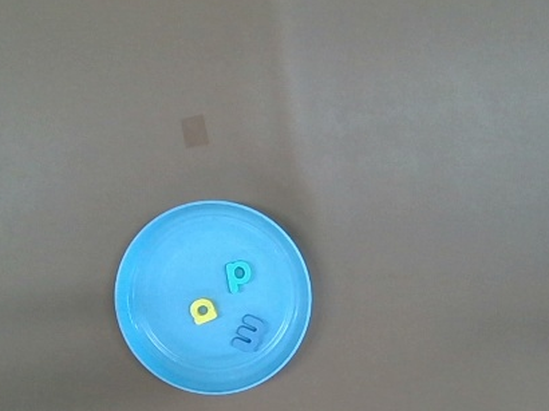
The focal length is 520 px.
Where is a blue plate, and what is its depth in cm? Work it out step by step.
Location: (213, 299)
Edge pixels: (115, 297), (311, 297)
Apparent span = 311 - 115 = 196 px
Real span: about 19.8 cm
Depth = focal length * real span / apparent span = 520 * 19.8 / 196 = 52.5 cm
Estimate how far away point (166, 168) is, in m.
0.530
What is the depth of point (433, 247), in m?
0.536
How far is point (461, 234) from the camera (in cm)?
53.4
